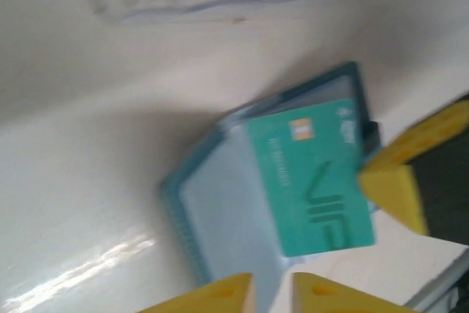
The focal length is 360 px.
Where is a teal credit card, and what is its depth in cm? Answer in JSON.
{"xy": [307, 147], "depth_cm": 18.2}
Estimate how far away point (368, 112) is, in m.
0.228
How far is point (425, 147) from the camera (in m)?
0.149
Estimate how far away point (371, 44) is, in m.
0.220
